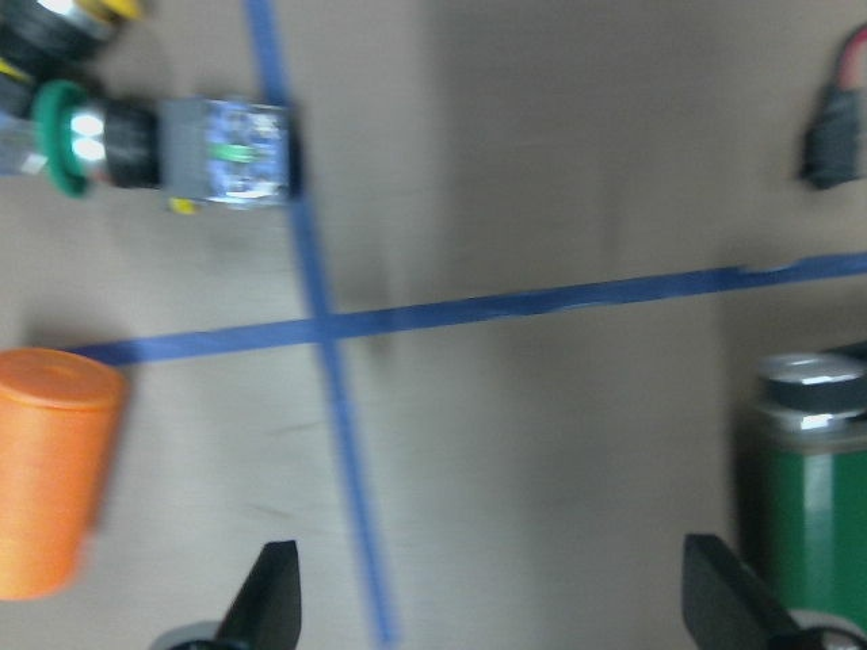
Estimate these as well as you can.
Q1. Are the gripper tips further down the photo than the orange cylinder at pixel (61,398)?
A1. Yes.

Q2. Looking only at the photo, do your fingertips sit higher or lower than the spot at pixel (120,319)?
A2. The fingertips are lower in the photo.

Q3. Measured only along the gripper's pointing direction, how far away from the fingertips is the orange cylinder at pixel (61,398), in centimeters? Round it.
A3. About 6cm along the axis.

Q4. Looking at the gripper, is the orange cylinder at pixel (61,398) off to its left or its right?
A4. Hmm, left.

